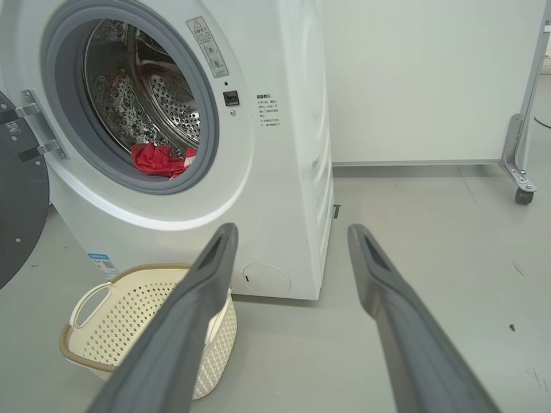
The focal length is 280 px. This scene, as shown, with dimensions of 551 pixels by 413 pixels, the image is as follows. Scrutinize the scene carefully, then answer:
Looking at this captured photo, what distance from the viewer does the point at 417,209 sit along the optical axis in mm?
891

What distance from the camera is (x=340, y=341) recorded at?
21.13 inches

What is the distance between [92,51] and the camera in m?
0.493

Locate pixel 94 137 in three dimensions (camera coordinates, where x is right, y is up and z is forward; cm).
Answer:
(-35.5, 13.6, 55.8)

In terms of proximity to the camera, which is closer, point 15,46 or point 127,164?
point 15,46

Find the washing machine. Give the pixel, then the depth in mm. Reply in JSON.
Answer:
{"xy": [287, 143], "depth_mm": 435}

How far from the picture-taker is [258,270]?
600 mm

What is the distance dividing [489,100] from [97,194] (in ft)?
3.503

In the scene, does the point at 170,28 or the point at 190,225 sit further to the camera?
the point at 190,225

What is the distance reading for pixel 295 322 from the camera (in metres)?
0.597

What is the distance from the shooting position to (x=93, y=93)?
54.7cm

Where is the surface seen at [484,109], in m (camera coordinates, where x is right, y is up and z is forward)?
(0.619, 0.287, 0.819)

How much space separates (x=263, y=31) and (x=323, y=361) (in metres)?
0.547

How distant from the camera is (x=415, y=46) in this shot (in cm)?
79.4

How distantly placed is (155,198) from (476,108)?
0.922 m

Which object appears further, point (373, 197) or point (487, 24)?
point (373, 197)

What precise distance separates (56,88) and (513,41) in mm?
1045

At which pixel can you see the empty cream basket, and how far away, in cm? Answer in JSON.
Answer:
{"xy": [109, 310], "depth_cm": 58.7}

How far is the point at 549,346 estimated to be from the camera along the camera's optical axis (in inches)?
17.75
